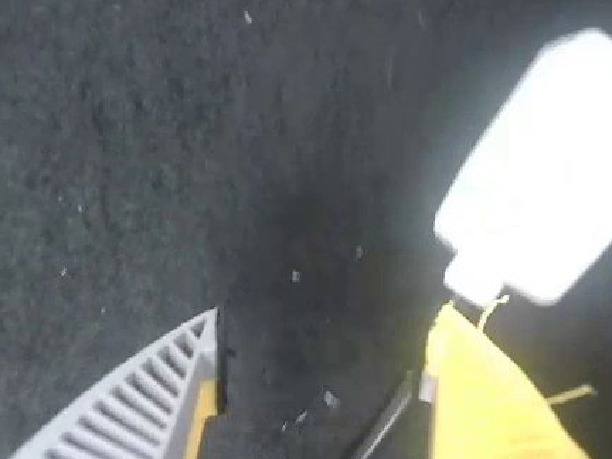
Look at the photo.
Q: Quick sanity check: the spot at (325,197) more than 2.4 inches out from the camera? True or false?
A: true
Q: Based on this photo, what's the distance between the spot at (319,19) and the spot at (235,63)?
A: 0.8 inches
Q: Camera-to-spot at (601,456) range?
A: 6.1 inches
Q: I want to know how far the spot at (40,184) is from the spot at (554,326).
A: 4.8 inches
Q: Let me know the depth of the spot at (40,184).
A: 5.5 inches
